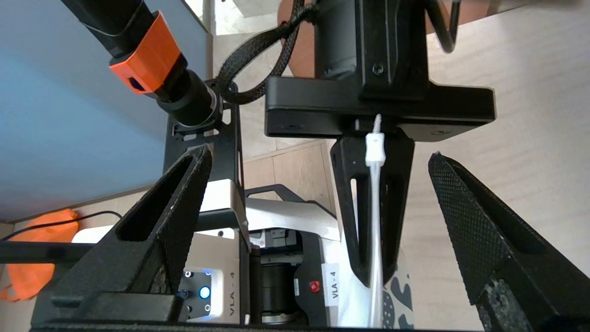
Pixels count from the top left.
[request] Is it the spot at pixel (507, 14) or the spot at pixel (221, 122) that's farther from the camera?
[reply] spot at pixel (221, 122)
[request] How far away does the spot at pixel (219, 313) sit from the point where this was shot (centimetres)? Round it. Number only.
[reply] 42
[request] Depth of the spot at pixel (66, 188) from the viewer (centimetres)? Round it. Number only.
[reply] 133
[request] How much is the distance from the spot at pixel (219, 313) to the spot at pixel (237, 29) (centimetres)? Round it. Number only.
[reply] 166
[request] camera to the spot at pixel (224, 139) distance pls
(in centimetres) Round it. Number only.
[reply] 56
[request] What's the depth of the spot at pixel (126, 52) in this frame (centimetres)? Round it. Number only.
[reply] 38
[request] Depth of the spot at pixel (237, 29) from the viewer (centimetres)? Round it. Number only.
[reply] 172
